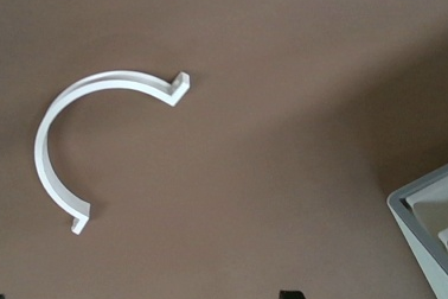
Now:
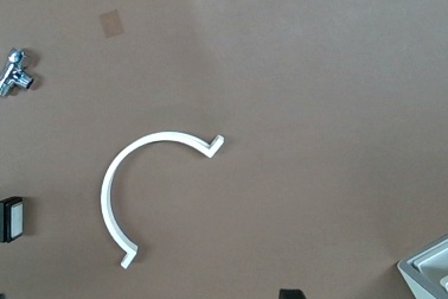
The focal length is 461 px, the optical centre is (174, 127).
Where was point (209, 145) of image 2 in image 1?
[170, 87]
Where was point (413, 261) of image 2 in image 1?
[404, 197]
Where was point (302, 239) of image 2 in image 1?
[283, 182]
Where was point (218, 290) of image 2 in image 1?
[186, 239]
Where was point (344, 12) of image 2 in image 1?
out of view
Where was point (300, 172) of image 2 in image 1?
[284, 110]
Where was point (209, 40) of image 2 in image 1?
out of view
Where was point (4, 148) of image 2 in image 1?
out of view
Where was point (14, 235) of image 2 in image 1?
out of view
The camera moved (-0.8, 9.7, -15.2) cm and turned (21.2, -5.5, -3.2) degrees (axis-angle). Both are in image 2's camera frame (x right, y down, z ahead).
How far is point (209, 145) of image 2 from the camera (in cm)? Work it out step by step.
Match in image 1: (170, 87)
Lens distortion: small
Corrected for the turn = (170, 87) rotated by (-21.2, 5.5, 3.2) degrees = (213, 263)
Parallax in y = 263 - 145 = 118 px
Pixels from centre = 263 - 127 = 136 px
Depth = (focal length · move down - pixels from centre · move ahead) / parallax = (461 · 9.7 - 136 · (-15.2)) / 118 = (4471.7 - (-2067.2)) / 118 = 6538.9 / 118 = 55.4 cm
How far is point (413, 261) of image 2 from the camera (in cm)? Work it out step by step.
Match in image 1: (404, 197)
Lens distortion: small
Corrected for the turn = (404, 197) rotated by (-21.2, 5.5, 3.2) degrees = (493, 421)
Parallax in y = 421 - 261 = 160 px
Pixels from centre = 421 - 127 = 294 px
Depth = (focal length · move down - pixels from centre · move ahead) / parallax = (461 · 9.7 - 294 · (-15.2)) / 160 = (4471.7 - (-4468.8)) / 160 = 8940.5 / 160 = 55.9 cm
